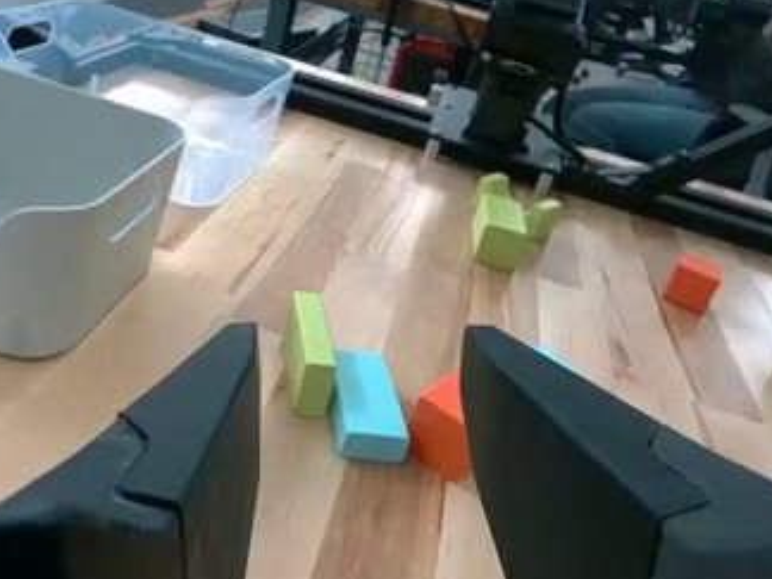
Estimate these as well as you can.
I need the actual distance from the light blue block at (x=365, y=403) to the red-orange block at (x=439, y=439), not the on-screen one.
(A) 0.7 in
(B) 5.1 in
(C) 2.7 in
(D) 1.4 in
D
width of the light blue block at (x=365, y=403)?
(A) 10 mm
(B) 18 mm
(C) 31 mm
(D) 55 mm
C
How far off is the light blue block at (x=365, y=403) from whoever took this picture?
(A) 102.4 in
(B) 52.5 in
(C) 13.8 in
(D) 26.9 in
C
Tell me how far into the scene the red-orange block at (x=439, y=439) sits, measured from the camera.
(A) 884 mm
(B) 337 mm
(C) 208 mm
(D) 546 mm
B
